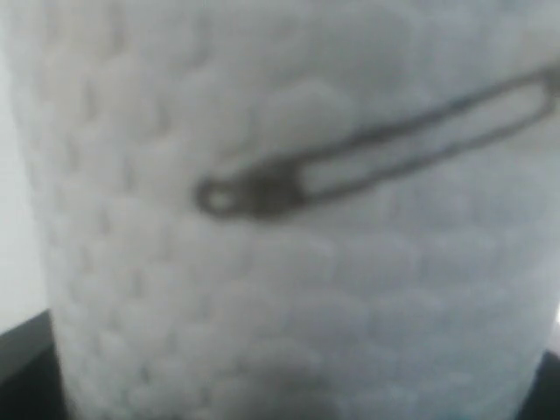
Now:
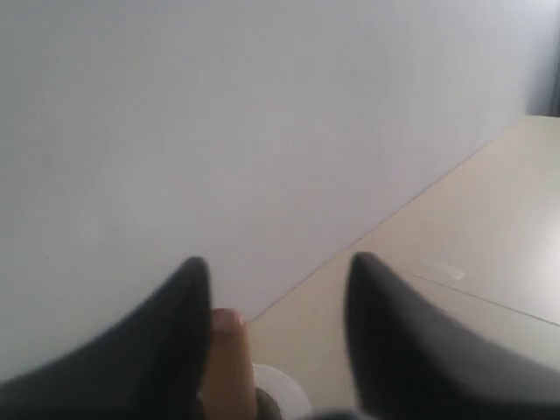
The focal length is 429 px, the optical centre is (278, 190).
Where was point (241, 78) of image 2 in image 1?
out of view
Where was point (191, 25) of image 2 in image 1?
out of view
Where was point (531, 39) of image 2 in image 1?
out of view
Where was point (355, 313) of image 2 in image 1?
on the gripper
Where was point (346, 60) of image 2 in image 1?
out of view
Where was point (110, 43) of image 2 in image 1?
out of view
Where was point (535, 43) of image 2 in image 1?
out of view
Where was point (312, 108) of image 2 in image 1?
out of view
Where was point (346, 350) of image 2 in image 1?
on the gripper
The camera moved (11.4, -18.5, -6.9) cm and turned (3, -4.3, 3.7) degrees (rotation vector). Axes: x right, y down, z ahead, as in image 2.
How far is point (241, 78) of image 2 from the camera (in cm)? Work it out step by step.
Match in image 1: out of view, so can't triangulate
Estimated depth ≈ 52.4 cm
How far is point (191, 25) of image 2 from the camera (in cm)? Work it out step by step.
Match in image 1: out of view, so can't triangulate
Estimated depth ≈ 45.4 cm
